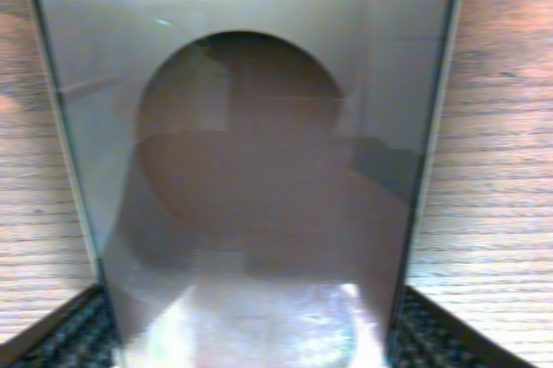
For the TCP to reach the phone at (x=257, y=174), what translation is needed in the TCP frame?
right by 0.0 inches / up by 1.7 inches / back by 0.2 inches
